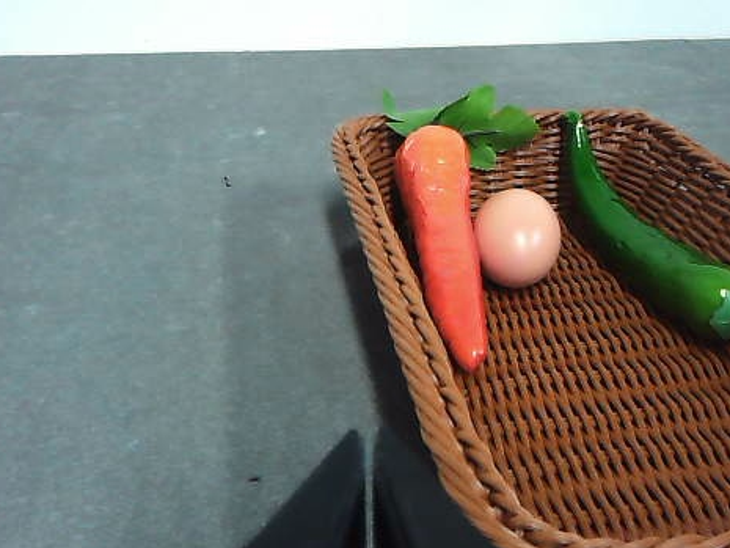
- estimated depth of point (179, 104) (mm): 589
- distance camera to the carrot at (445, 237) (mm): 330
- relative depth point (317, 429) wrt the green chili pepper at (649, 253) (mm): -49
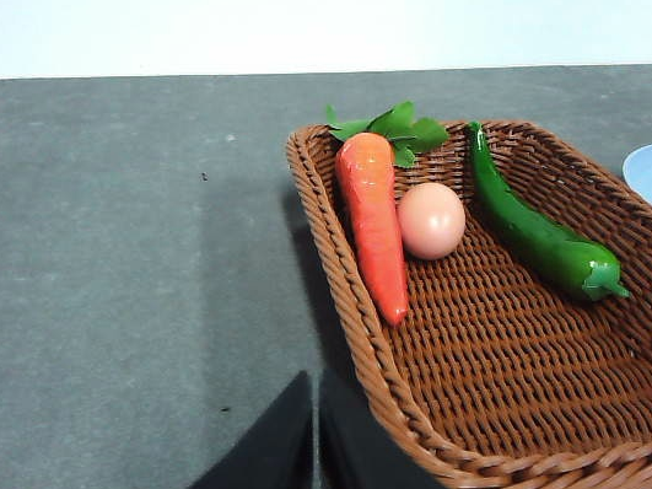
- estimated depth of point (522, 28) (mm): 772
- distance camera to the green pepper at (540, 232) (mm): 342
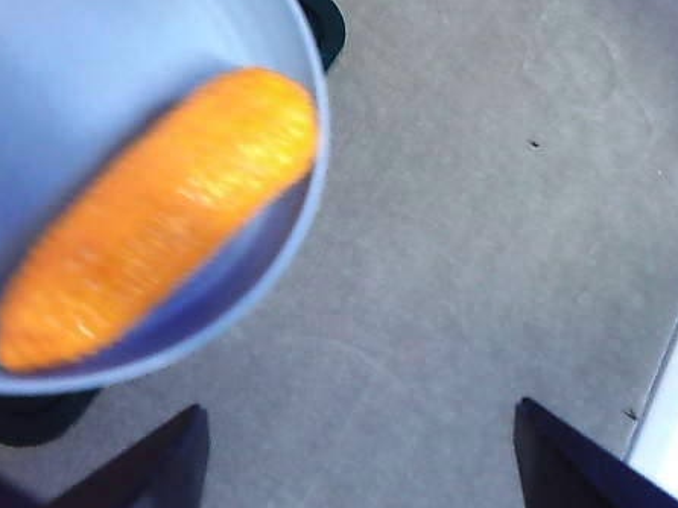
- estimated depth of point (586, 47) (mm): 429
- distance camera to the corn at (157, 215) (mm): 239
